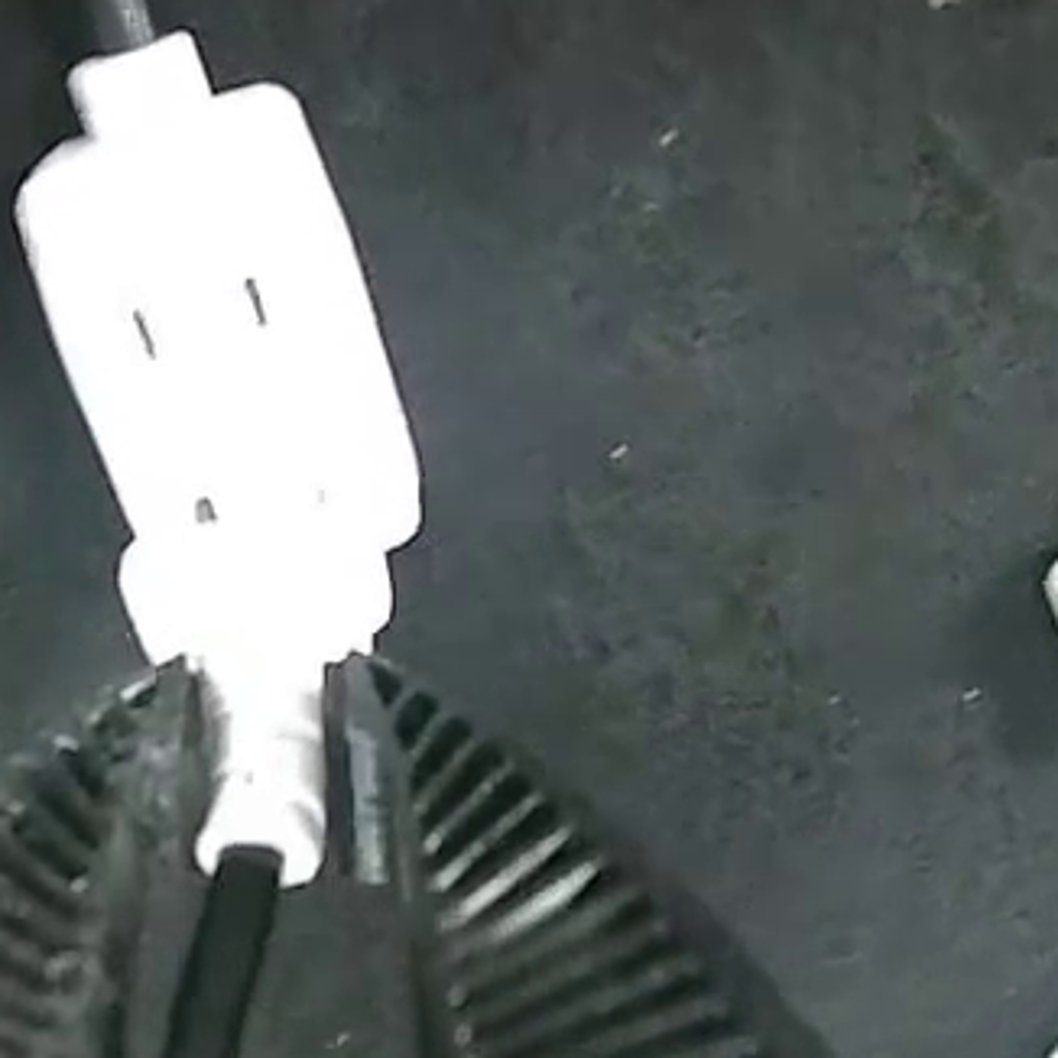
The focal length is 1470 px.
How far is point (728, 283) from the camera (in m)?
0.172
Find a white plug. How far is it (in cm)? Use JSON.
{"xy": [183, 228], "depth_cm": 14.0}
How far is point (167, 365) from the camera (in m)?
0.140
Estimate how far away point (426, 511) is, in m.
0.178
